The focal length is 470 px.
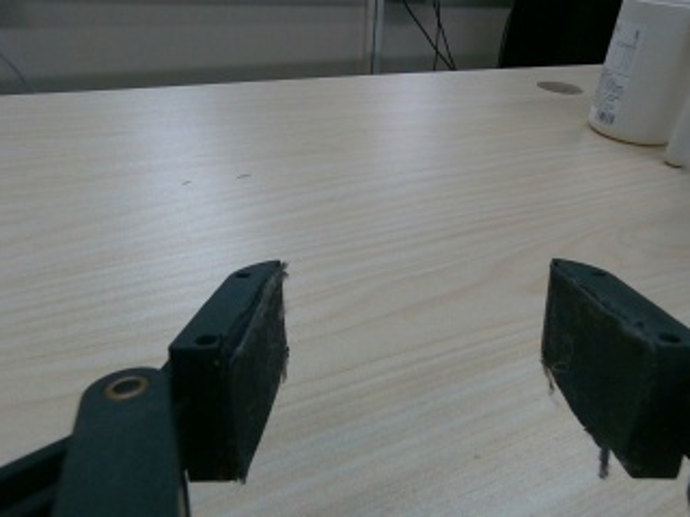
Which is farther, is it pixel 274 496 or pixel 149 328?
pixel 149 328

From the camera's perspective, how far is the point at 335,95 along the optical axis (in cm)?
42.9

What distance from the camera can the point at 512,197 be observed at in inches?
11.04

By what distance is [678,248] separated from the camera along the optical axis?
9.49 inches

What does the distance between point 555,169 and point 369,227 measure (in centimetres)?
16.1

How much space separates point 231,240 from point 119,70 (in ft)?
4.069

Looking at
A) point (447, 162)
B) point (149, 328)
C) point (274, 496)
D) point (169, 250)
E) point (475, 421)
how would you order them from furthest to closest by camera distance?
1. point (447, 162)
2. point (169, 250)
3. point (149, 328)
4. point (475, 421)
5. point (274, 496)

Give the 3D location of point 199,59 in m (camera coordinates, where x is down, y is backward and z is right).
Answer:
(-0.539, -1.291, -0.390)

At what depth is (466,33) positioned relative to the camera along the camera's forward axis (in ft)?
4.776

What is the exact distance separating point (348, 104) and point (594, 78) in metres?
0.350

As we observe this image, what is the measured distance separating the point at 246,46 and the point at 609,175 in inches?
47.75

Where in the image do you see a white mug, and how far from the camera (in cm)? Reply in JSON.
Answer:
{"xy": [656, 65], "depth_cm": 31.9}

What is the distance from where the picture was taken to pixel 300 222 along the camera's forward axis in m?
0.244

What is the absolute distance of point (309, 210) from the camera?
0.256 meters

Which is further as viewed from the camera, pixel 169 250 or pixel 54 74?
pixel 54 74

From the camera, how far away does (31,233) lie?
0.226m

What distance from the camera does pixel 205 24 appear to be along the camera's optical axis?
1248 millimetres

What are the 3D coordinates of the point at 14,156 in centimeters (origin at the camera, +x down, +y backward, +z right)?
(-6.1, -29.1, -19.6)
